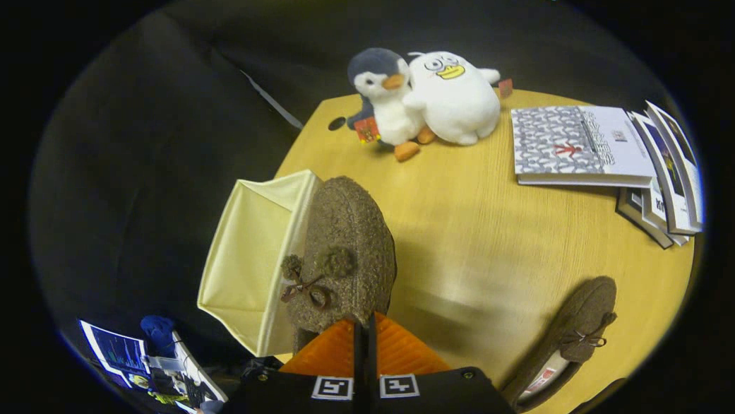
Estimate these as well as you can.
I want to know how far point (330, 167) is from the camera. In centimetres, please. Tell me briefly.
=> Point (330, 167) has a depth from the camera of 53.4 cm.
Measure the straight-line distance from point (333, 285) to point (330, 167). In centimetres, please. Answer in a sentence.
=> A string stretched from point (333, 285) to point (330, 167) would measure 43.4 cm.
please estimate depth for point (373, 218)
In centimetres, please. Tell me briefly.
=> The picture puts point (373, 218) at a depth of 15.9 cm.
What's the depth of point (333, 285) in this frame in centimetres? Tell me briefly.
=> By my estimate, point (333, 285) is 13.8 cm from the camera.
Point (431, 259) or point (510, 301), farther from camera? Answer in a sentence.
=> Between point (431, 259) and point (510, 301), the object deeper in the scene is point (431, 259).
